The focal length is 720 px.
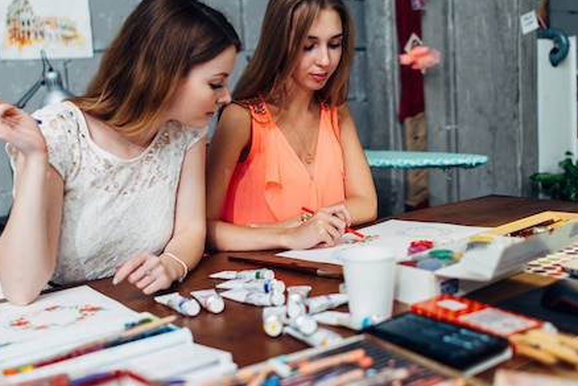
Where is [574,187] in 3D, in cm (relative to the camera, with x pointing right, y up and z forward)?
(127, 3, 319)

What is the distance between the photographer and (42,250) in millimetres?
1208

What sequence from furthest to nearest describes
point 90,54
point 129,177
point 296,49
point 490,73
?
point 490,73 → point 90,54 → point 296,49 → point 129,177

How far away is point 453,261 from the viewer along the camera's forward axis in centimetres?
104

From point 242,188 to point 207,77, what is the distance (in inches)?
21.6

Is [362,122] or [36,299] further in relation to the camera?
[362,122]

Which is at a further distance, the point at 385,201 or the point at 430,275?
the point at 385,201

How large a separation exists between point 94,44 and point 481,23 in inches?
63.1

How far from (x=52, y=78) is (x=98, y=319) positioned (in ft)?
4.83

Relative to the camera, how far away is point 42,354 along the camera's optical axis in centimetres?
83

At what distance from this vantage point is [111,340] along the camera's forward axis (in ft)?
2.73

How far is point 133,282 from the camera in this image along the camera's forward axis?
1163 millimetres

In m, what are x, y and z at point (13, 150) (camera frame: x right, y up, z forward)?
(-0.50, 0.08, 1.31)

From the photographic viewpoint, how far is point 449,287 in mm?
1026

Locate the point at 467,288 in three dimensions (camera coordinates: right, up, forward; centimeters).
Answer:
(26, -14, 104)

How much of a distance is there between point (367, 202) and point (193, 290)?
0.83 meters

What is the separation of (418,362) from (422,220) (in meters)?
0.96

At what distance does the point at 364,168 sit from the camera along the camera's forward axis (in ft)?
6.74

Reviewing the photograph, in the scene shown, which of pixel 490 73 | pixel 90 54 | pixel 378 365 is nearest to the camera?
pixel 378 365

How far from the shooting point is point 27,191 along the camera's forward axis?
1210 mm

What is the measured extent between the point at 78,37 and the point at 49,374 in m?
2.00

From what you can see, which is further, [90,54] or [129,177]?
[90,54]

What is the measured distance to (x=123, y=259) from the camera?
1519 mm
